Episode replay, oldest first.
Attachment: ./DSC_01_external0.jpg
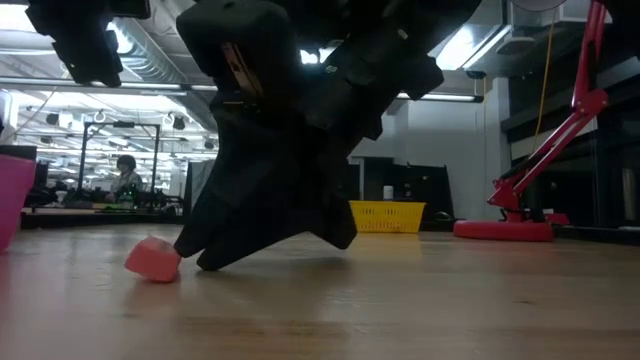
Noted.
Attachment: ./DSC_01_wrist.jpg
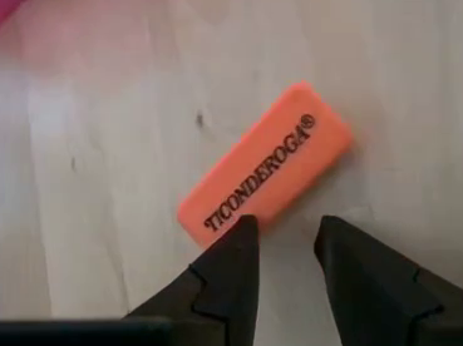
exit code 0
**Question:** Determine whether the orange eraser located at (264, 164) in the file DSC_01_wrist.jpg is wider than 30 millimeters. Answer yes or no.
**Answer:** No

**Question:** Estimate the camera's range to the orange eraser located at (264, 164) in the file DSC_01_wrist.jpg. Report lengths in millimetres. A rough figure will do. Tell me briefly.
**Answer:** The camera is 94 millimeters from the orange eraser located at (264, 164) in the file DSC_01_wrist.jpg.

